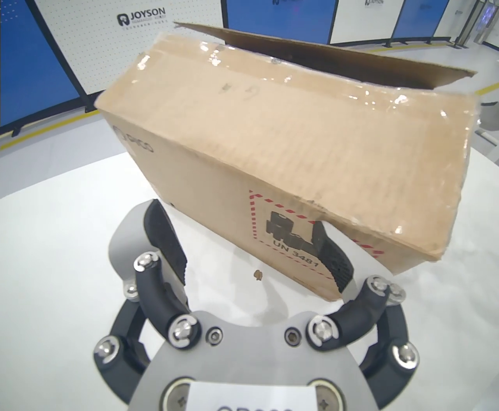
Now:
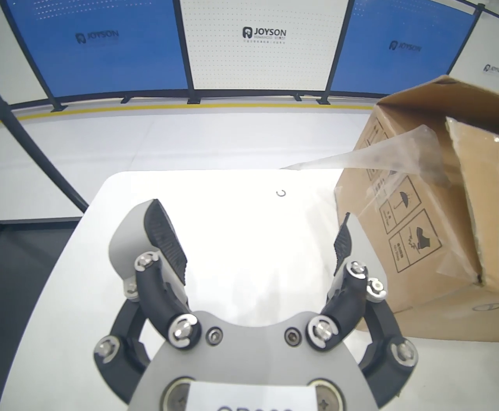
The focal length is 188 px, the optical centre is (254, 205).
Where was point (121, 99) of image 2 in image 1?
[11, 133]
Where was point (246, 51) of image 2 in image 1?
[129, 39]
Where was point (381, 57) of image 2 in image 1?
[268, 14]
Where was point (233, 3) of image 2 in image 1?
out of view
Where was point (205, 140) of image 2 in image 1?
[119, 145]
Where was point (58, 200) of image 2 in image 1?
out of view
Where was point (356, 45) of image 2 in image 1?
[241, 7]
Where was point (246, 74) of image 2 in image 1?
hidden
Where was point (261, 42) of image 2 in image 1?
[142, 26]
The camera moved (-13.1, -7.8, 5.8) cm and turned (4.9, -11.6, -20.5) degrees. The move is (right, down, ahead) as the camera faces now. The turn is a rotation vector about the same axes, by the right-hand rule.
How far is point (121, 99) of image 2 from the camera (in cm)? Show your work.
In image 1: (11, 133)
Lens distortion: too large to triangulate
Depth by eye ≈ 195.0 cm
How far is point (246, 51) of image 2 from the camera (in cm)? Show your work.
In image 1: (129, 39)
Lens distortion: too large to triangulate
Depth by eye ≈ 172.5 cm
